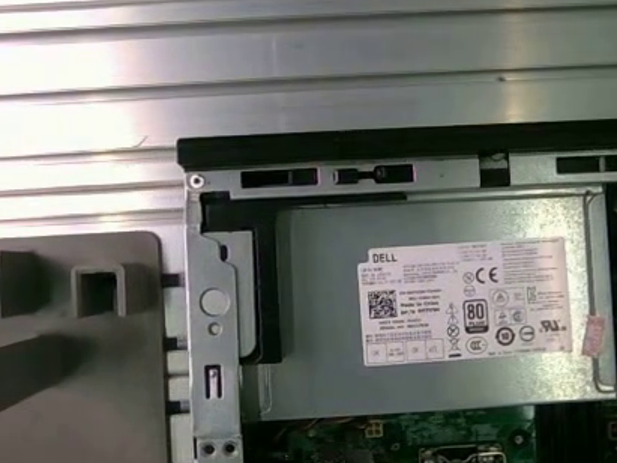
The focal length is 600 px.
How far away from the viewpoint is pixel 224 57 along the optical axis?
0.379 m

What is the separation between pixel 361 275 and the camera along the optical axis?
0.216 metres

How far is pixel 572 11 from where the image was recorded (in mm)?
384

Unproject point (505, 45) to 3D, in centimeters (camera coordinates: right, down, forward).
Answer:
(12.7, -12.0, 38.2)

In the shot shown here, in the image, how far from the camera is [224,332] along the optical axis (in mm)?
200

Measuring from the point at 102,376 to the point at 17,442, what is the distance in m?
0.066

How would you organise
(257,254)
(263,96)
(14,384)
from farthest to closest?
(263,96) > (14,384) > (257,254)

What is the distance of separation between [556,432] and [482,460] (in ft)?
0.156

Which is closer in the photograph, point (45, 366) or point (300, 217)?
point (300, 217)

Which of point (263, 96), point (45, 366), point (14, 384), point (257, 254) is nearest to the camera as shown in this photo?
point (257, 254)

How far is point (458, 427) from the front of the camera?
35.3 centimetres

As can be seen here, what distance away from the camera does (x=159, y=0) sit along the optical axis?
1.246ft

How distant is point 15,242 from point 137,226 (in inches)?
2.98

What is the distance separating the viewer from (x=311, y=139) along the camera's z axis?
0.206 metres

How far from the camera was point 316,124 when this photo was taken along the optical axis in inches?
14.87

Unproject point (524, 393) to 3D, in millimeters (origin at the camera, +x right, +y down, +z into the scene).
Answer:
(79, 59, 215)

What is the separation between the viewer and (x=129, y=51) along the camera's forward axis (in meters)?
0.378

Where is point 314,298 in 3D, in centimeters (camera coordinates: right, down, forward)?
(0.2, 2.4, 21.5)

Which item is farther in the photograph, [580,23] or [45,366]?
[580,23]

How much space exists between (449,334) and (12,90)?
314 millimetres

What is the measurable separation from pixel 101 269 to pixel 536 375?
0.751 feet

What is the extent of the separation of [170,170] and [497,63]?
0.220 metres
